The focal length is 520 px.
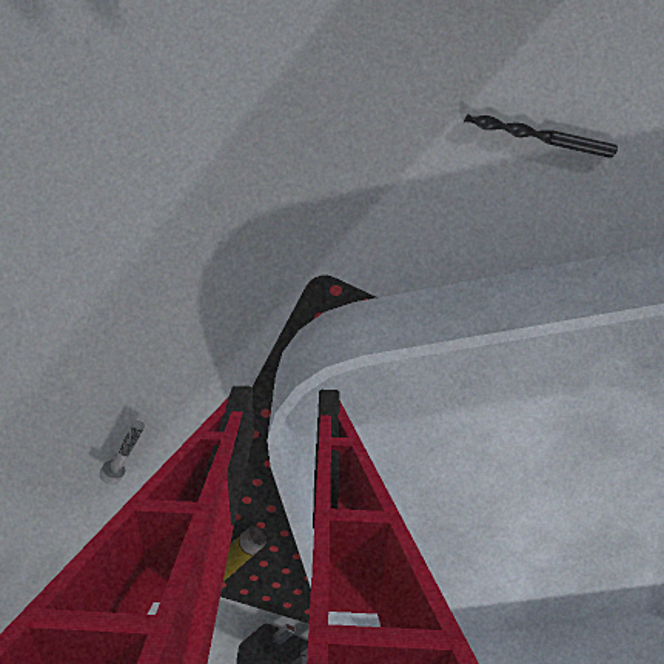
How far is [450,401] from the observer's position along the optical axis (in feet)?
0.810

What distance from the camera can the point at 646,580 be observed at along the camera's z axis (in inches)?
12.35

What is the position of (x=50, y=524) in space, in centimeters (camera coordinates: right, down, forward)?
(-15.8, 10.8, 28.7)

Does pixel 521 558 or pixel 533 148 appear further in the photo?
pixel 521 558

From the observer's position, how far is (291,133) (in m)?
0.190

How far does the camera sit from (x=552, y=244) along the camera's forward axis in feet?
0.701

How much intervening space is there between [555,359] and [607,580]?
0.167 m

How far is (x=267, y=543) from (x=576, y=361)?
0.192 m

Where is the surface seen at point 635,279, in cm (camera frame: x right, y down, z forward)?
(11.1, -1.9, 19.5)

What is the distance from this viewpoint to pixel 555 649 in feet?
1.052

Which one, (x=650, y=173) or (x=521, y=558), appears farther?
(x=521, y=558)

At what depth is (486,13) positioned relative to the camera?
0.174m

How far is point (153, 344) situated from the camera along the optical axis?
9.13 inches

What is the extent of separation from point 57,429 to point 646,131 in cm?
28.5

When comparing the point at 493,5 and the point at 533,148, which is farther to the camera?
the point at 533,148

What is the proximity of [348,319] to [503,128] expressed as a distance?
0.090 metres

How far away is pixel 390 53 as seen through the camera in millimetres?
179
